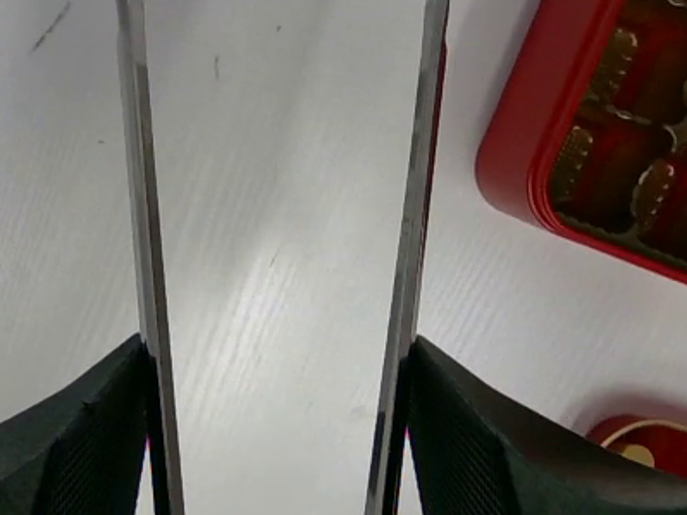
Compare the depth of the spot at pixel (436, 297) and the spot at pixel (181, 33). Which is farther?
the spot at pixel (436, 297)

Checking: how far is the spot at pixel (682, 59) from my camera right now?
26.5 cm

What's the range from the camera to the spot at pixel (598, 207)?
29.3 cm

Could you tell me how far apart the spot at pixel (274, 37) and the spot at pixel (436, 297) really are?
13.0 cm

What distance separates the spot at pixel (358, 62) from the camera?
27.4 cm

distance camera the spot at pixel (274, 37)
26.6 cm

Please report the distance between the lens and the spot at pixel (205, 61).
26.3 cm

